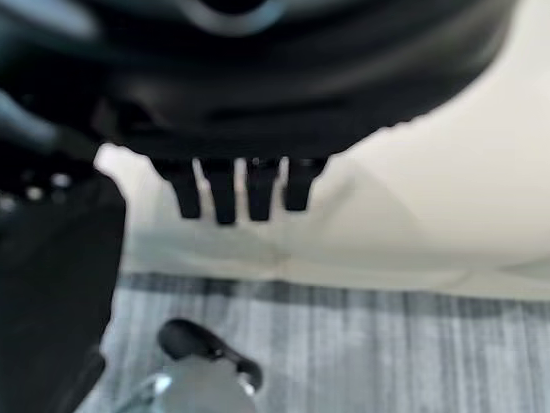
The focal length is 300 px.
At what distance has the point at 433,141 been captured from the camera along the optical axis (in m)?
0.18

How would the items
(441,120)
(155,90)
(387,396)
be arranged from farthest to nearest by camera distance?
(387,396) > (441,120) > (155,90)

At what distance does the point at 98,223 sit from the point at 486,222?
0.21 m

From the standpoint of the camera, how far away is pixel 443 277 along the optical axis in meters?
0.40

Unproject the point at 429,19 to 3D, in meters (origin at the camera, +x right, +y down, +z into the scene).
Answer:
(0.023, -0.028, 0.048)

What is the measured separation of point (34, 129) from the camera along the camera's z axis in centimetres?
6.5

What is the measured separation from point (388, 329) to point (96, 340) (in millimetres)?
535

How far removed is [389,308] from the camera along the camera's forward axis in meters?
0.54

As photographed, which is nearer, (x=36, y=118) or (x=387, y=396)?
(x=36, y=118)

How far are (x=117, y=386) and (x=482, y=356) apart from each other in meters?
0.63

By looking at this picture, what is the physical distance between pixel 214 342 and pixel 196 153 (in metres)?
0.49

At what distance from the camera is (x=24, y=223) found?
0.07 meters

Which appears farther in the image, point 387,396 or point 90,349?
point 387,396

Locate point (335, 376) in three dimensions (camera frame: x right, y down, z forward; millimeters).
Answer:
(103, 292, 516)

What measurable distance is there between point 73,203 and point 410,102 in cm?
8.2

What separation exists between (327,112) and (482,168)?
160 millimetres

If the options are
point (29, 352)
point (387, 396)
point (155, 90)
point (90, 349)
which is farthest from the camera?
point (387, 396)

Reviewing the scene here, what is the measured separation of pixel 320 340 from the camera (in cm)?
53.1

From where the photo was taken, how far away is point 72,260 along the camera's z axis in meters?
0.08

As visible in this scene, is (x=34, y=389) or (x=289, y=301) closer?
(x=34, y=389)

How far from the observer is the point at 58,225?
0.236 feet

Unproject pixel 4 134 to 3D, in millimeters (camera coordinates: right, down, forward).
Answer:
(-61, -16, 65)

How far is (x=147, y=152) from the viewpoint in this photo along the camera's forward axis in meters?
0.07
